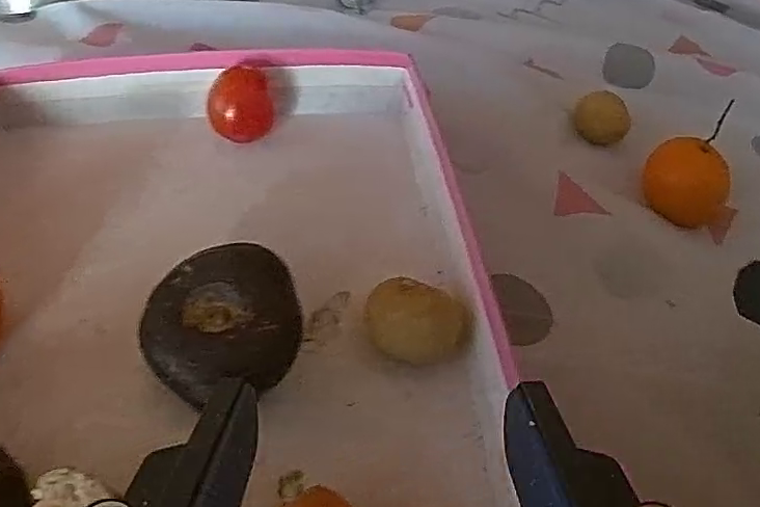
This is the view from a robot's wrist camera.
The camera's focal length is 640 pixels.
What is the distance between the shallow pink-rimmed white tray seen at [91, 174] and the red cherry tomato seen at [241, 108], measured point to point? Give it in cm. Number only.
6.5
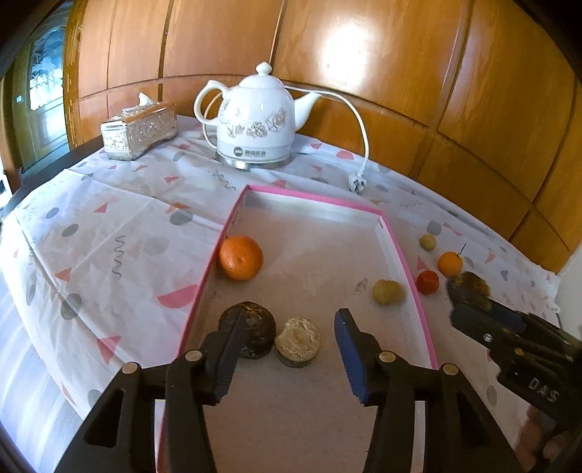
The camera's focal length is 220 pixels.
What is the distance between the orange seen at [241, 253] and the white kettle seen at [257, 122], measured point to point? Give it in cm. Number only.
25.2
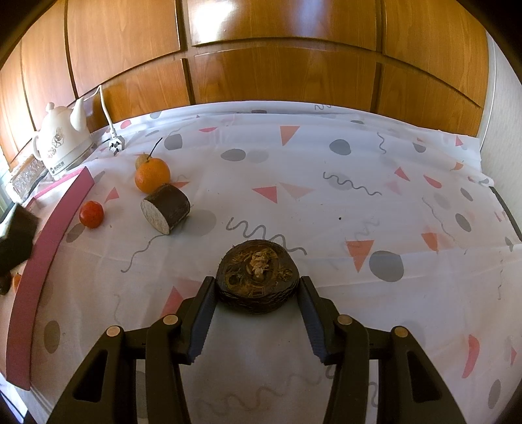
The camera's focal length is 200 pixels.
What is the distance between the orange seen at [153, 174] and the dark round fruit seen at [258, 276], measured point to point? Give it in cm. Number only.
15.3
